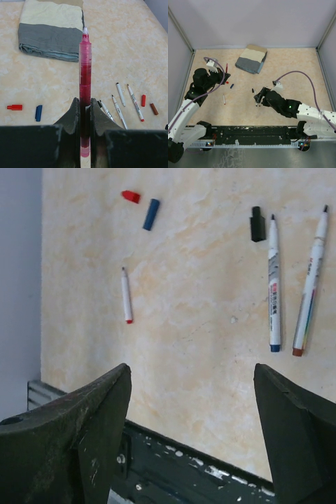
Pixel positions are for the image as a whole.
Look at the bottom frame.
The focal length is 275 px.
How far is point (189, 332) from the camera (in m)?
0.34
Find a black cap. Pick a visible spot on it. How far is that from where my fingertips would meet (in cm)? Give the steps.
Where the fingertips would meet: pixel (194, 375), depth ≈ 14.9 cm
Black cap: pixel (257, 224), depth ≈ 27.2 cm
Ahead = object depth - fingertip depth = 27.2 - 14.9 = 12.3 cm
Right of the fingertips ≈ 6.1 cm
Down from the fingertips ≈ -13.3 cm
Distance = √(ahead² + right² + down²) = √(12.3² + 6.1² + (-13.3)²) = 19.1 cm
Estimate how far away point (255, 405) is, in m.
0.29
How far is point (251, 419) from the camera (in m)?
0.29
